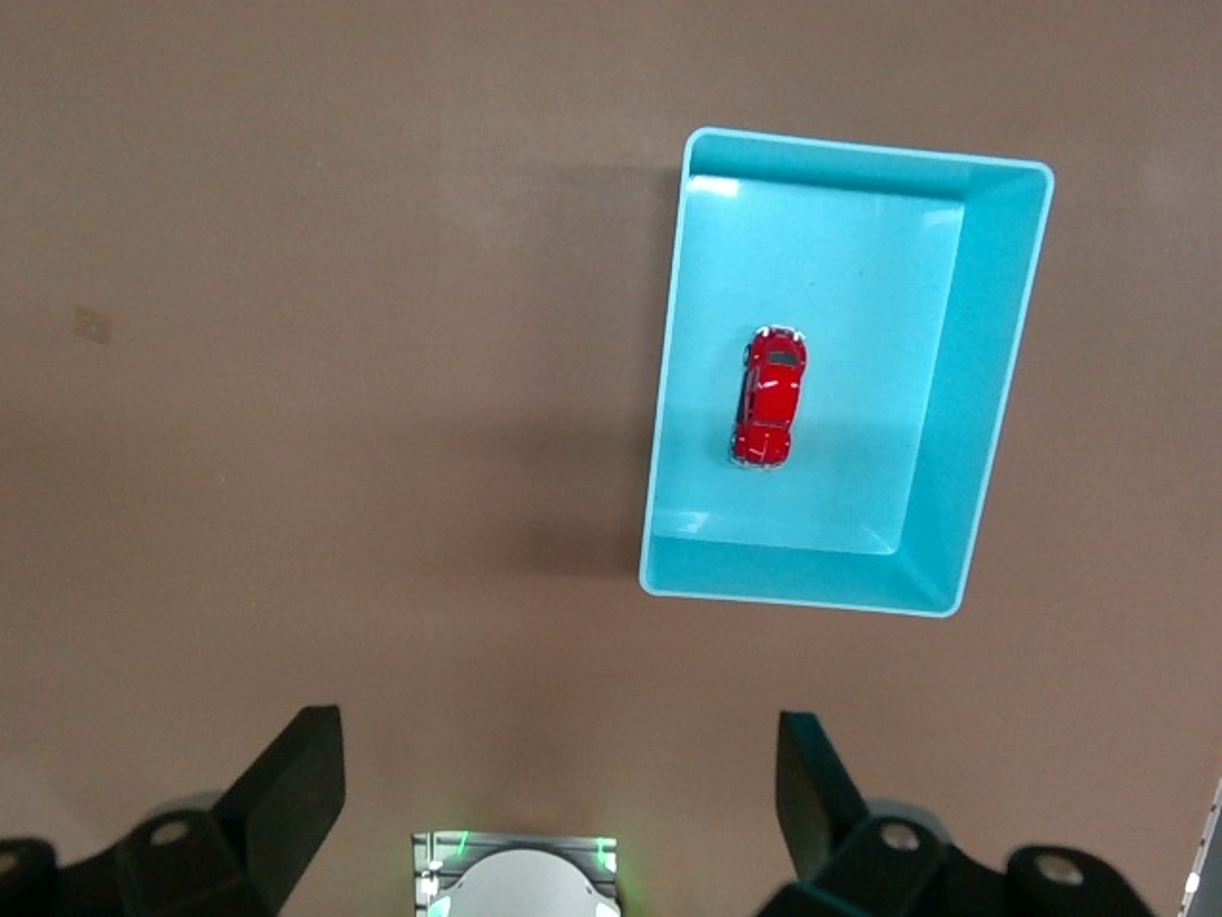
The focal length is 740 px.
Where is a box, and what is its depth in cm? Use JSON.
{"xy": [993, 383], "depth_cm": 51.3}
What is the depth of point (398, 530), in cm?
63.2
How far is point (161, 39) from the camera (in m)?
0.542
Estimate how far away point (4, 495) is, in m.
0.624
